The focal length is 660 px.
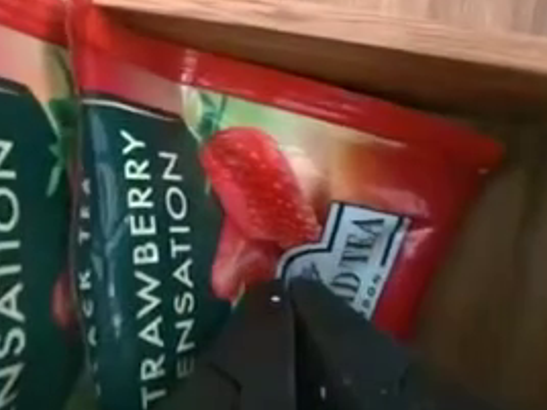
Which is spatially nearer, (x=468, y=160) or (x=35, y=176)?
(x=35, y=176)

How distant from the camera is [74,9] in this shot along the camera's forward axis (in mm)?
87

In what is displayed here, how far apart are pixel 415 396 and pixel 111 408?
0.139 ft

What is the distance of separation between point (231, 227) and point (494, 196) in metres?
0.046

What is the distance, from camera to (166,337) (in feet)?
0.308

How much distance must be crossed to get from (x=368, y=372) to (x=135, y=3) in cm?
5.7

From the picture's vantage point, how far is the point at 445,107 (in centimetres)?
11.2

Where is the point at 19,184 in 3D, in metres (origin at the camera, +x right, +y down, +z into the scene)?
(-0.033, -0.003, 0.082)

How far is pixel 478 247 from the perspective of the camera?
0.117 m

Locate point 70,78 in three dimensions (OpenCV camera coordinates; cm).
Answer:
(-2.8, -1.7, 8.9)

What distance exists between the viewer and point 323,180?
10.5 centimetres

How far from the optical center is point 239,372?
0.073 metres

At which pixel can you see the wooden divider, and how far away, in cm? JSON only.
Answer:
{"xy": [376, 43], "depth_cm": 8.9}

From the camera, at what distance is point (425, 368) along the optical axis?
0.074 m

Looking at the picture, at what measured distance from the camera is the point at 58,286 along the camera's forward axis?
0.287 ft

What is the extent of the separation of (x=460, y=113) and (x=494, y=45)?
27mm

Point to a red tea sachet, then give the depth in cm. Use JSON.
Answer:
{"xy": [264, 217], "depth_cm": 10.4}

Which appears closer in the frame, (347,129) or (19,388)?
(19,388)
